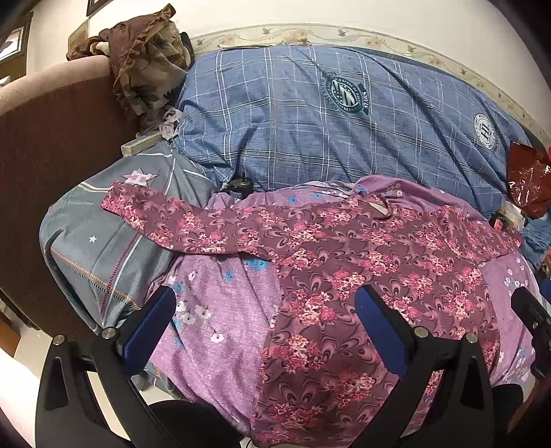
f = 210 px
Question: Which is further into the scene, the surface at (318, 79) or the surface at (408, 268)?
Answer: the surface at (318, 79)

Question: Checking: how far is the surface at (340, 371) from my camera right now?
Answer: 0.209 m

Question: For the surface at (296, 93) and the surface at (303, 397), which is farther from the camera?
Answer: the surface at (296, 93)

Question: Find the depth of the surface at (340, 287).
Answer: 0.308 m

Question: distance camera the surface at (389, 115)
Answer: 0.446 m

